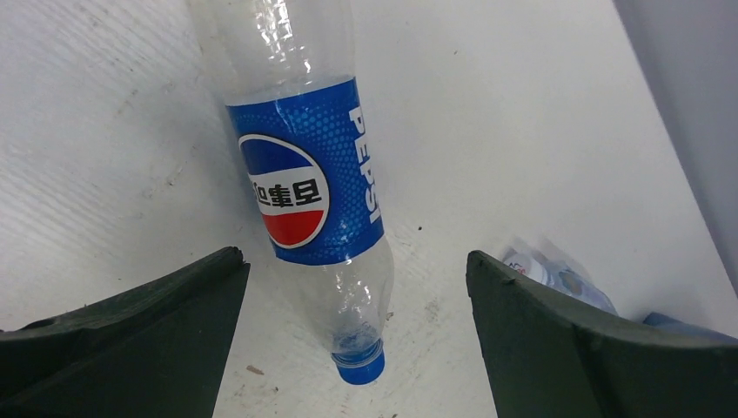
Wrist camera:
To push the bottle at (x=552, y=273) aside, should the gripper travel along the left or right part of the frame?
Right

For an arm entering from the left edge of the camera's view, which of the bottle at (x=552, y=273) or the blue cap at (x=359, y=366) is first in line?
The blue cap

